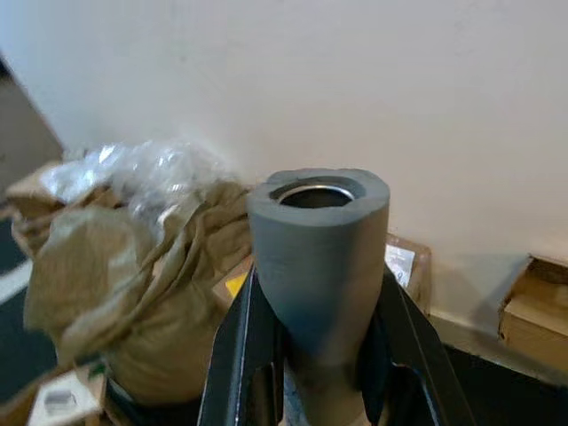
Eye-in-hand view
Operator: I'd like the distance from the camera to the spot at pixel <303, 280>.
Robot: 6.2 centimetres from the camera.
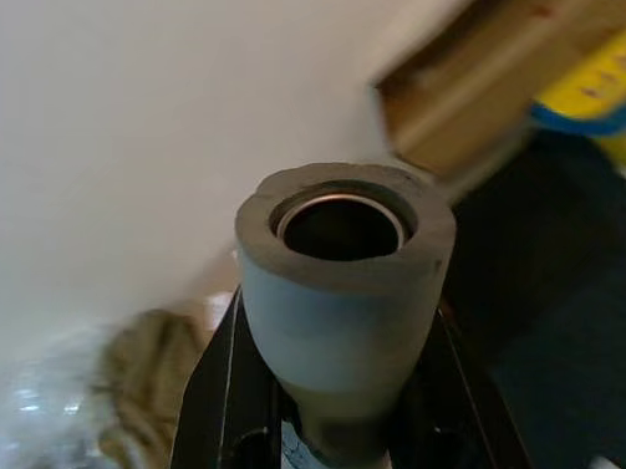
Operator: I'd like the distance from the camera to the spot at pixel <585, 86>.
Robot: 57.8 centimetres from the camera.
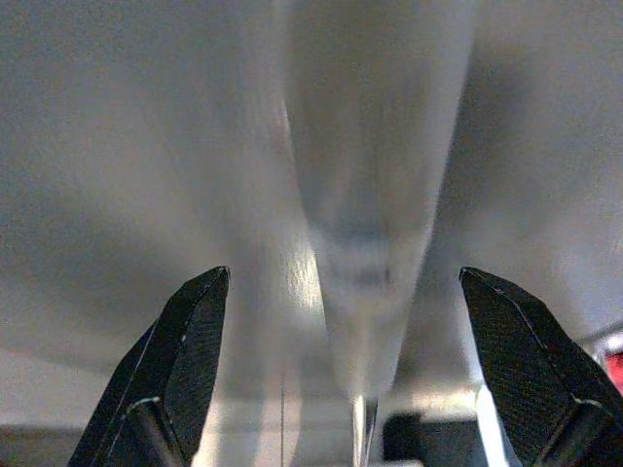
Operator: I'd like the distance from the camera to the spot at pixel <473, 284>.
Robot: 10.6 centimetres from the camera.
